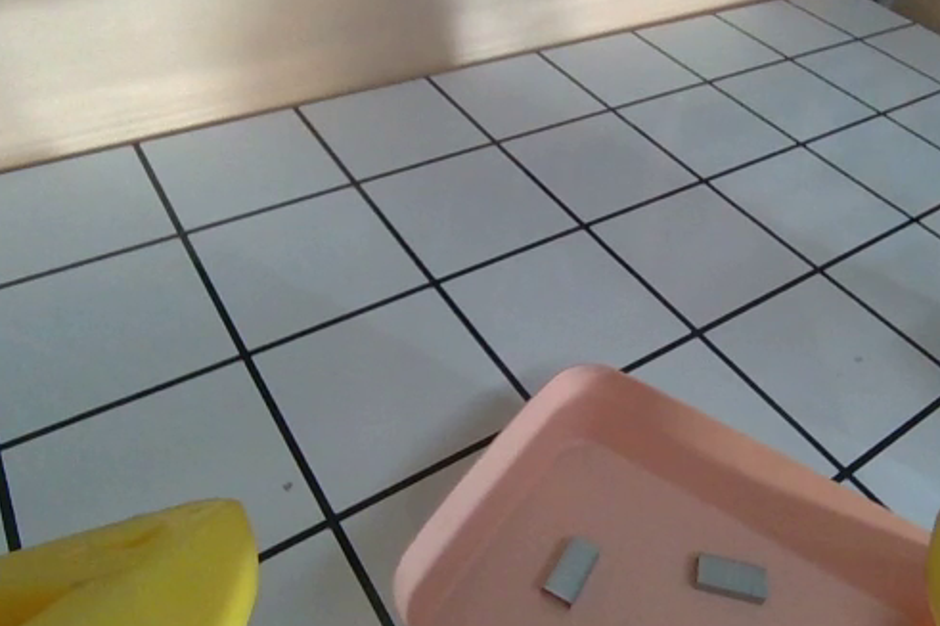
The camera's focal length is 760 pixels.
distance, fingertips to the pink tray at pixel [487, 538]: 22.0 centimetres
